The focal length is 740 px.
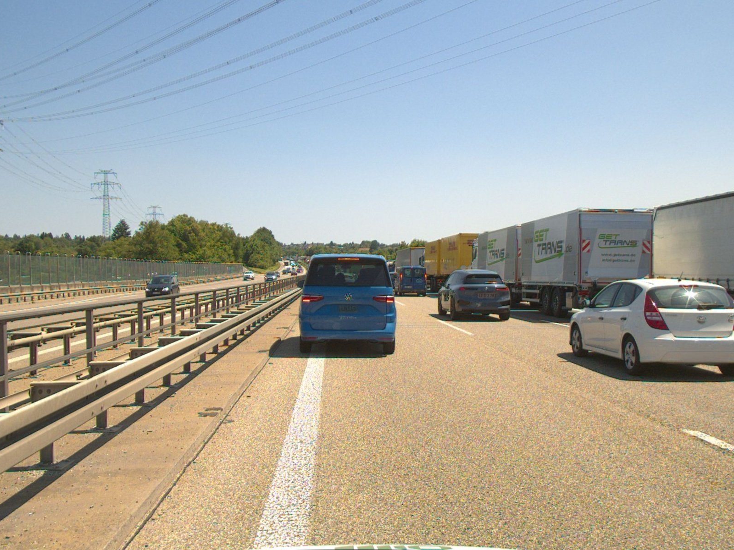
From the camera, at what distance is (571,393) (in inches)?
390

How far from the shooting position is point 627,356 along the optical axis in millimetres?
12186

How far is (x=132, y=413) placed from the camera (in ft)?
24.9

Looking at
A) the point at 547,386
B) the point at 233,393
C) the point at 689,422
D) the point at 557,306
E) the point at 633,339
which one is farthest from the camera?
the point at 557,306

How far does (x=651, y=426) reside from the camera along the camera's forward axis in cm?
769

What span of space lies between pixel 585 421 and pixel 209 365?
613 centimetres

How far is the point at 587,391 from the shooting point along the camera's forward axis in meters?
10.1

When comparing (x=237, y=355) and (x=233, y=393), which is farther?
(x=237, y=355)

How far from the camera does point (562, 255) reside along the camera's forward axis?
2691 centimetres

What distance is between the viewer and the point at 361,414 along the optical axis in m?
8.22

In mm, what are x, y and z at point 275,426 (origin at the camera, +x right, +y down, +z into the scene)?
(-916, 1455, 7422)

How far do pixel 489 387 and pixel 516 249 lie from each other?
23821mm

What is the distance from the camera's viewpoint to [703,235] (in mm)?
24663

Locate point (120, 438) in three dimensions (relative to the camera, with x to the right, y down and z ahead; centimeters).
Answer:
(-217, 137, 648)

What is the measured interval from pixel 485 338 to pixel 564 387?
7695mm

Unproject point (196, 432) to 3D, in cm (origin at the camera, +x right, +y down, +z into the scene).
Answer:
(-158, 140, 684)

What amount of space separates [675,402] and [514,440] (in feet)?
10.8

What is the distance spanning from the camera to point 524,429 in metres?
7.39

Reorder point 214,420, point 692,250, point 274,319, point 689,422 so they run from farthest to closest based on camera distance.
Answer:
point 692,250 > point 274,319 > point 689,422 > point 214,420

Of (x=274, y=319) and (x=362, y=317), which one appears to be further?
(x=274, y=319)

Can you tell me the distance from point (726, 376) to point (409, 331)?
31.8ft

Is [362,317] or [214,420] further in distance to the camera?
[362,317]

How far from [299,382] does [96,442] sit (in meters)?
4.40
